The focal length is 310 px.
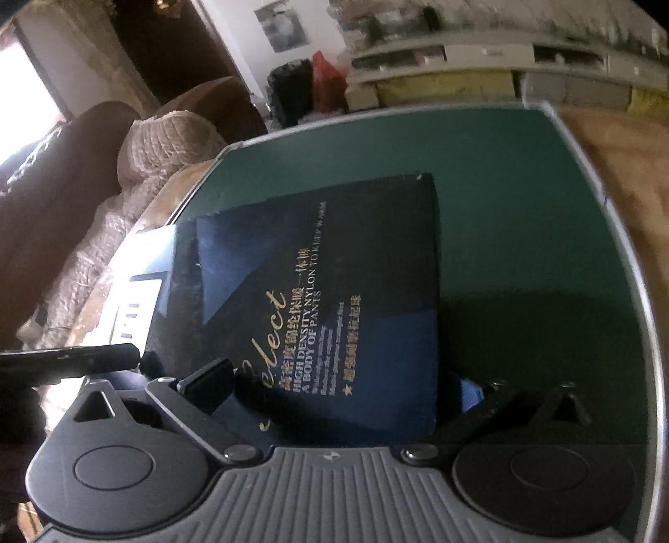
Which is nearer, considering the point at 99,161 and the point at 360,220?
the point at 360,220

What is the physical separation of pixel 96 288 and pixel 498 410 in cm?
62.4

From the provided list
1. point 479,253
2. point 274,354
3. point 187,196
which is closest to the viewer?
point 274,354

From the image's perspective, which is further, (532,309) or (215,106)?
(215,106)

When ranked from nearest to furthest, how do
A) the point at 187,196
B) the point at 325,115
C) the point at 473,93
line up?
the point at 187,196, the point at 473,93, the point at 325,115

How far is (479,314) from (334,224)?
12.1 cm

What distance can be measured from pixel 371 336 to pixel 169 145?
1175 millimetres

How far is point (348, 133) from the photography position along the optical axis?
40.6cm

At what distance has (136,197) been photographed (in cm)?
92.3

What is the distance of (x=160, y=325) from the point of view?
168 mm

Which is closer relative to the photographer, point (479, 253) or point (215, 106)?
point (479, 253)

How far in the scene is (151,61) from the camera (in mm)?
1652

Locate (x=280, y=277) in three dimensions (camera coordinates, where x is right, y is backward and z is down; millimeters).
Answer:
(-24, -145, -5)

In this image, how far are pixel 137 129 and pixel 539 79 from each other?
75.00 inches

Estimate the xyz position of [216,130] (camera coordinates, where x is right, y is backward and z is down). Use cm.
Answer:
(-44.4, -103.9, -60.5)

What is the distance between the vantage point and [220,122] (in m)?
1.06

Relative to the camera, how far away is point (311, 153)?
405 mm

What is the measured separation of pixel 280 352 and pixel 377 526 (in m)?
0.10

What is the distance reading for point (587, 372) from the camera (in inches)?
5.56

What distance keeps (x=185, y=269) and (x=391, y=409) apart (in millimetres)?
139

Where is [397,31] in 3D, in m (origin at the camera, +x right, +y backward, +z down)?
(0.329, -1.146, -1.286)

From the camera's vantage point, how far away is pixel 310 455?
0.185ft

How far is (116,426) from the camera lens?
0.06 meters
